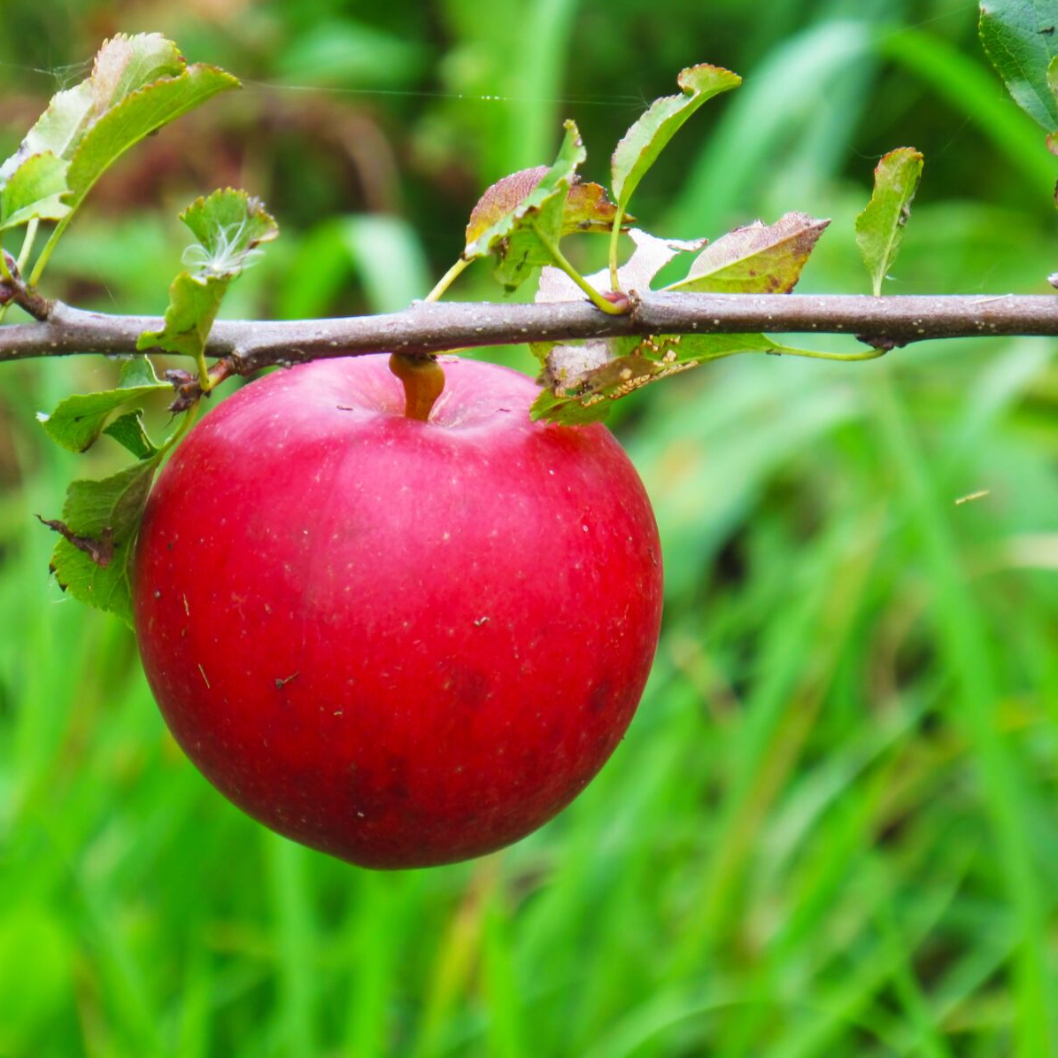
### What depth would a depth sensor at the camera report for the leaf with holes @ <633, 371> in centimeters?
30.0

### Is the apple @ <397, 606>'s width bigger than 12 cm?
No.

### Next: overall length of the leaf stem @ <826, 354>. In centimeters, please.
1.8

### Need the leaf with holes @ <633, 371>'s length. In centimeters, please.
3.5

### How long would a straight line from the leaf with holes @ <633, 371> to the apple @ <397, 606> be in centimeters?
4.7

